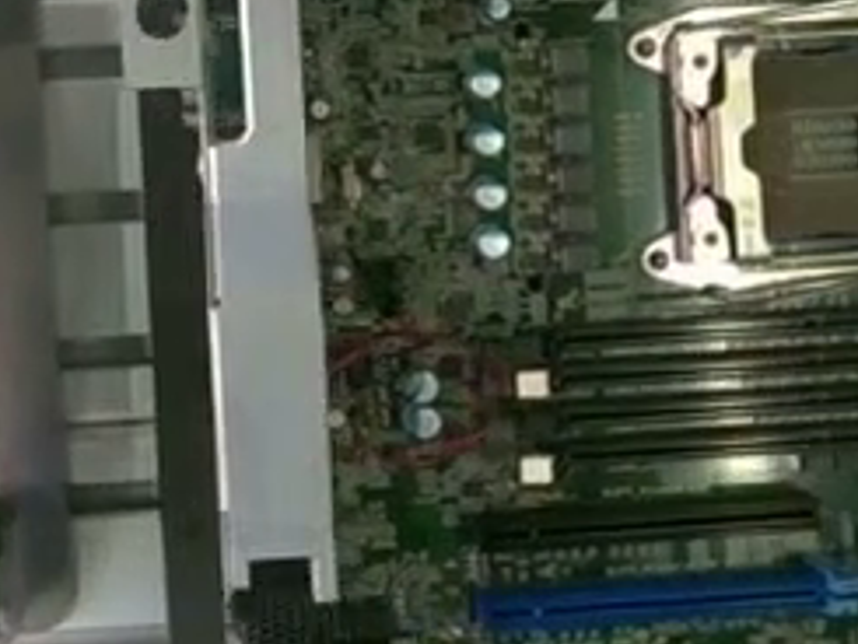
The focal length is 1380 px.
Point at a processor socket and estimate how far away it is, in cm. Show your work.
Pixel: (828, 155)
Endpoints: (814, 6), (832, 279)
Size in the image = sqrt((832 - 814)^2 + (279 - 6)^2) = 274 px
Real size: about 7.2 cm
Depth = focal length * real size / size in the image = 1380 * 7.2 / 274 = 36.3 cm
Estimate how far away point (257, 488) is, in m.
0.21
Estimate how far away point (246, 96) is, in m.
0.23
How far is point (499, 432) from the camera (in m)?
0.36
